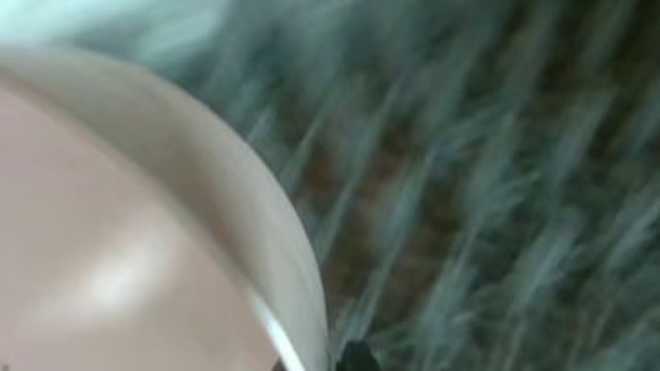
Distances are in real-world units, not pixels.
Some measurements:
what is distance between the spot at pixel column 496, row 366 and the spot at pixel column 430, row 300
Approximately 4.6 cm
How far is the spot at pixel column 348, row 125 from me, looking through this camera?
Approximately 37.8 cm
Tell me the distance from the camera to the spot at pixel column 339, row 298.
Approximately 33.3 cm
What distance is there between the spot at pixel column 348, row 125 and the spot at pixel column 88, row 41?
Approximately 16.7 cm
Give me the range from the camera to the spot at pixel column 496, row 366.
Approximately 31.1 cm
Find the depth of the spot at pixel column 324, row 212.
Approximately 35.7 cm
